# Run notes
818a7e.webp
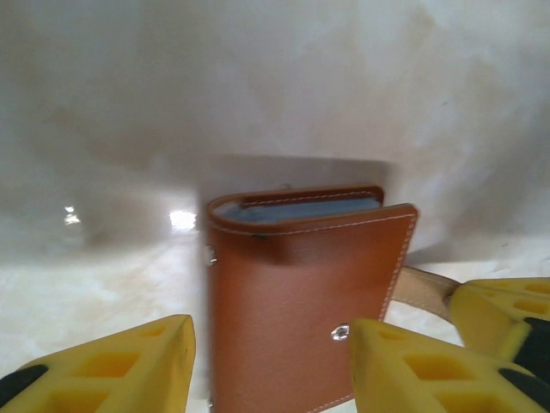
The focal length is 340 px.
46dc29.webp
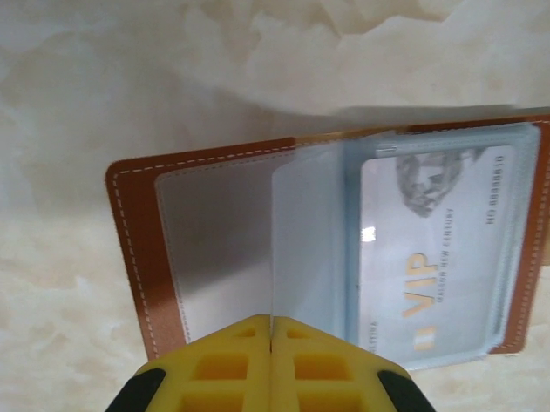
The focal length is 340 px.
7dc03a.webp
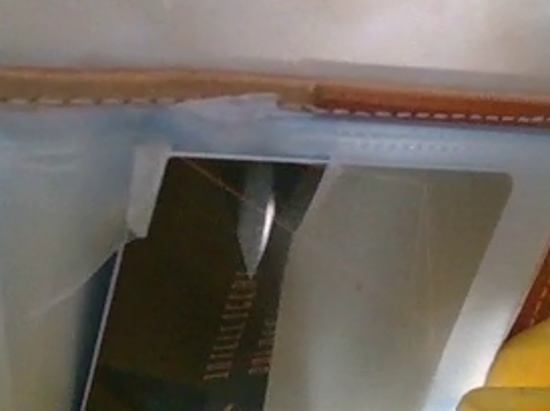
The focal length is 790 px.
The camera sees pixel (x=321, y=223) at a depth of 0.09m.
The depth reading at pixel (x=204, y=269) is 0.09m.
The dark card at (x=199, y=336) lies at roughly 0.09m from the camera.
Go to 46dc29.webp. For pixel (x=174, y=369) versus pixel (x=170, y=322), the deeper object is pixel (x=170, y=322).
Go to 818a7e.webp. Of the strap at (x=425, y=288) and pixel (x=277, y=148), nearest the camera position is pixel (x=277, y=148).
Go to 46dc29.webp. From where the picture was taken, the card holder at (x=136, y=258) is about 0.13m away.
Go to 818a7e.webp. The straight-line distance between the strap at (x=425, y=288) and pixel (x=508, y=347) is 0.04m.
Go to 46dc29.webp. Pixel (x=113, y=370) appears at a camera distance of 0.16m.
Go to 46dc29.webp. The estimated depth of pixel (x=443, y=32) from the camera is 0.12m.
